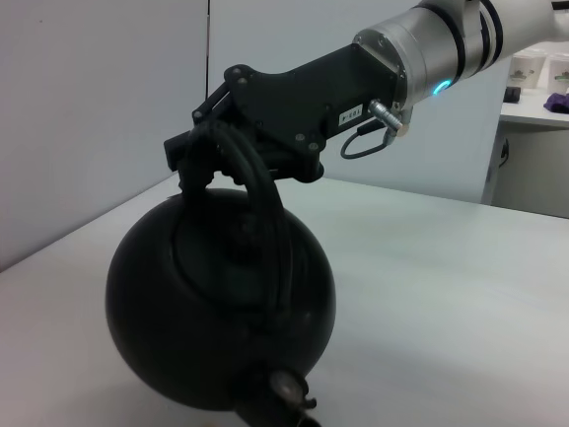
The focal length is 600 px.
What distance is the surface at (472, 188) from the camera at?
About 31.8 inches.

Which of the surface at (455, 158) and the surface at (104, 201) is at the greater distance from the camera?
The surface at (455, 158).

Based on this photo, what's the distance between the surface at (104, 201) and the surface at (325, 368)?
About 13.9 inches.

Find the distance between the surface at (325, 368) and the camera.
About 17.3 inches.

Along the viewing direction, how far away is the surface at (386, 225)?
About 27.5 inches.

